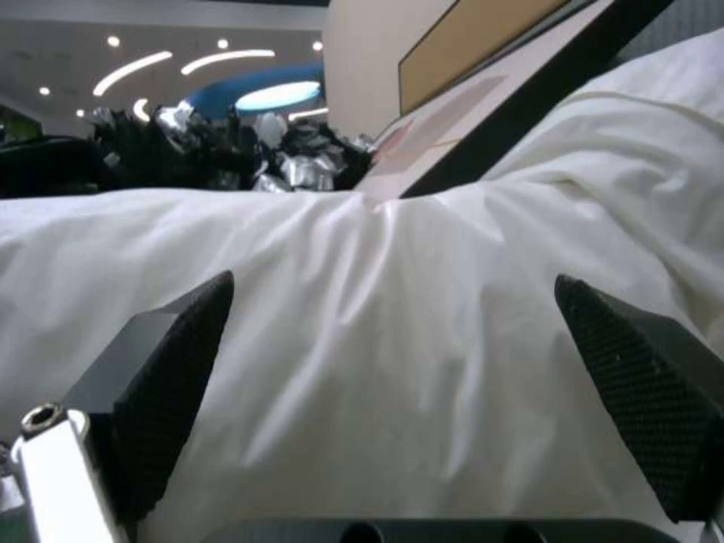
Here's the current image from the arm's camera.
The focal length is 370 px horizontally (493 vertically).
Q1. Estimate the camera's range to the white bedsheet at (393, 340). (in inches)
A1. The white bedsheet at (393, 340) is at a depth of 8.2 inches.

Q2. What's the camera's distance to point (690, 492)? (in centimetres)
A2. The estimated depth of point (690, 492) from the camera is 7.5 centimetres.

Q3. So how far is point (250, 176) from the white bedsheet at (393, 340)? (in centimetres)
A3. The actual distance between point (250, 176) and the white bedsheet at (393, 340) is close to 66.1 centimetres.

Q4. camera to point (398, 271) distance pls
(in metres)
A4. Point (398, 271) has a depth from the camera of 0.222 metres.

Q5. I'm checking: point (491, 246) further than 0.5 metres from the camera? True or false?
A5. False

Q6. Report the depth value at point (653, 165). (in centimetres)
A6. Point (653, 165) sits 25.5 centimetres from the camera.

